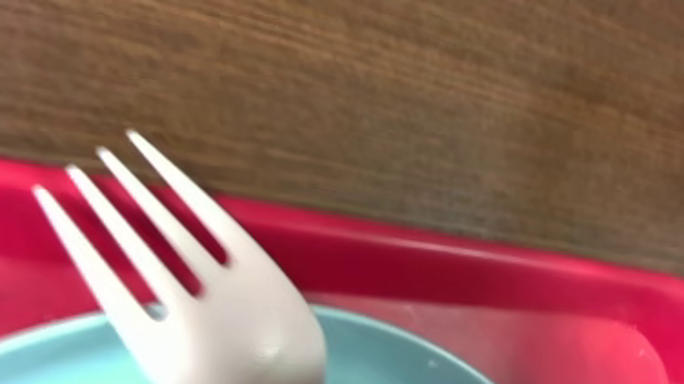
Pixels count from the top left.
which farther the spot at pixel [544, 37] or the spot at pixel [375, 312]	The spot at pixel [544, 37]
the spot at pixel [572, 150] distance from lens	16.7 centimeters
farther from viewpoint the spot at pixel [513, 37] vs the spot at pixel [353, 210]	The spot at pixel [513, 37]
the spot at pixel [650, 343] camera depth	17.2 centimeters
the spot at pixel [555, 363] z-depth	15.4 centimeters
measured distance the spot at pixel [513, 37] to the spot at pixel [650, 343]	9.8 centimeters
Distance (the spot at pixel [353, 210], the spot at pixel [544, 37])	7.9 centimeters
